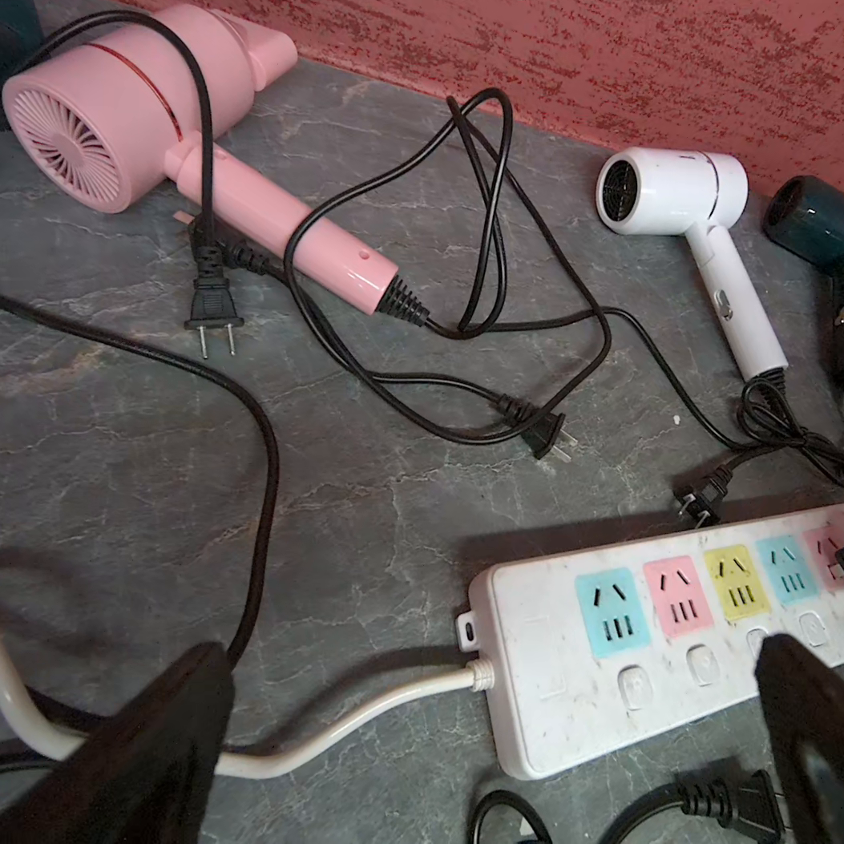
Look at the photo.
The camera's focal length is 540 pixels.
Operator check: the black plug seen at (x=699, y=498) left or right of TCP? The answer is right.
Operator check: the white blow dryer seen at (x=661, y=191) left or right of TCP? The answer is right.
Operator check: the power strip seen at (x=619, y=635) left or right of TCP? The answer is right.
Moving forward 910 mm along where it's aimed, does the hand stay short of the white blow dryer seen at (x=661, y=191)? No
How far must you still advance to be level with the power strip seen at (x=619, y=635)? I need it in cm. 11.0 cm from the fingertips.
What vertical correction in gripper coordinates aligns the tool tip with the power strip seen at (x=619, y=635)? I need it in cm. Shift 13.5 cm down.
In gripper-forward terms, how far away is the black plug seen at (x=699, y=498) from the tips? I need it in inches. Around 7.9 in to go.
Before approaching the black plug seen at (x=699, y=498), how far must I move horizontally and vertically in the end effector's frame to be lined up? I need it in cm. It's 12.9 cm right and 13.6 cm down.
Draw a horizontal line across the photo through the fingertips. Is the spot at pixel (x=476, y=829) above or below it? In the photo, the spot at pixel (x=476, y=829) is below the fingertips.
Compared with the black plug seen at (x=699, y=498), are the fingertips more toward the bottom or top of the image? The fingertips are nearer the bottom of the image than the black plug seen at (x=699, y=498).
